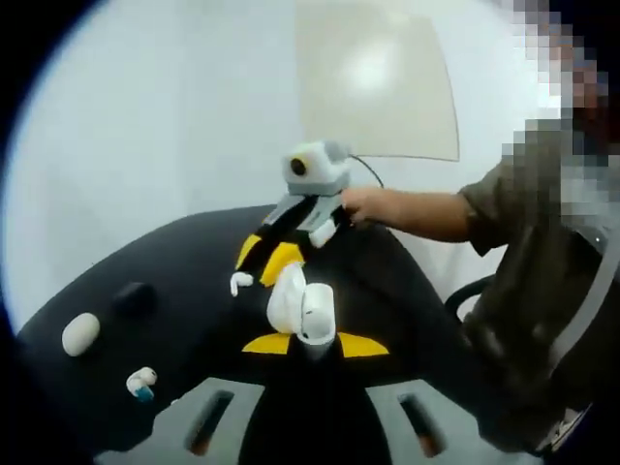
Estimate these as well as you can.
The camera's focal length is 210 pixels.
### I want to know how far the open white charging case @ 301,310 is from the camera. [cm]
10.2 cm

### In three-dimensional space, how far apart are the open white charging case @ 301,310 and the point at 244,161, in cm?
68.6 cm

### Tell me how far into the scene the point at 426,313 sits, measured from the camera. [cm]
14.1 cm

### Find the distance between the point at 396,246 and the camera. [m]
0.279 m

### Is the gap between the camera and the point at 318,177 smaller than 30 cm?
yep

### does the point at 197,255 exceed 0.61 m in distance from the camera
nope

